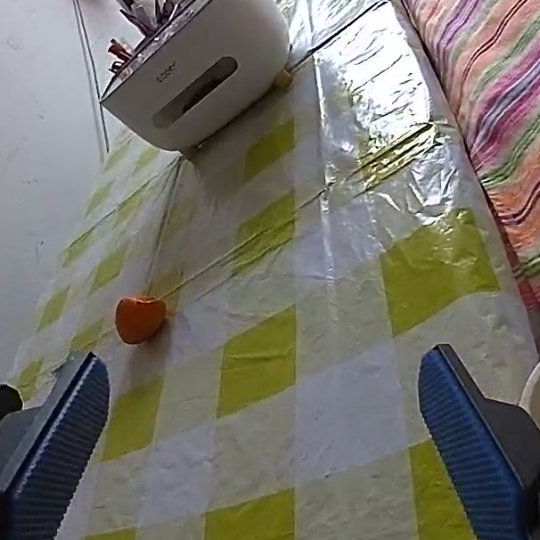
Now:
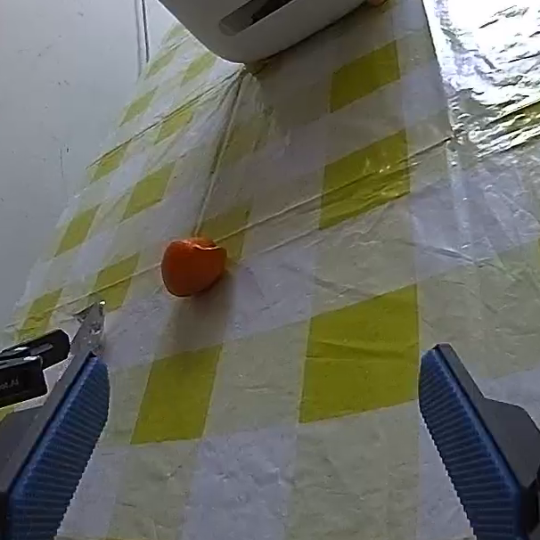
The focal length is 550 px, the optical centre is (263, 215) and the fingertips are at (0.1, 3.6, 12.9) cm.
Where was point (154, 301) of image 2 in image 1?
[115, 353]
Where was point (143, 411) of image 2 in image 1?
[109, 435]
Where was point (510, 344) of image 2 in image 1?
[356, 334]
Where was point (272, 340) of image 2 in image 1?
[198, 364]
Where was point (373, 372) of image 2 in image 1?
[266, 372]
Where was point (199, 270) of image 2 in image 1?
[144, 319]
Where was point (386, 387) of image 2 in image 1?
[274, 380]
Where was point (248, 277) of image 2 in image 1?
[182, 321]
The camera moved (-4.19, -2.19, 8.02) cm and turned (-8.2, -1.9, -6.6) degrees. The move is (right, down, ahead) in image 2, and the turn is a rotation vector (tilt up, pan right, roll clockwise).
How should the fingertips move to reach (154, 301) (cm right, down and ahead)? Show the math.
In image 1: (115, 353)
Lens distortion: too large to triangulate
Depth by eye: about 36.4 cm
Right of the camera: about -7.4 cm
Down from the camera: about 5.9 cm
From the fingertips = (right, down, depth) - fingertips = (-7.4, 5.9, 36.4) - (0.1, 3.6, 12.9) = (-7.5, 2.3, 23.5) cm
Would the fingertips close on that exact spot? no
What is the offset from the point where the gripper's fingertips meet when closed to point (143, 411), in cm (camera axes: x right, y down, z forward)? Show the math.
In image 1: (109, 435)
Lens distortion: too large to triangulate
Depth by eye: about 29.4 cm
Right of the camera: about -6.9 cm
Down from the camera: about 11.2 cm
From the fingertips = (right, down, depth) - fingertips = (-6.9, 11.2, 29.4) - (0.1, 3.6, 12.9) = (-7.0, 7.6, 16.5) cm
Would the fingertips close on that exact spot? no
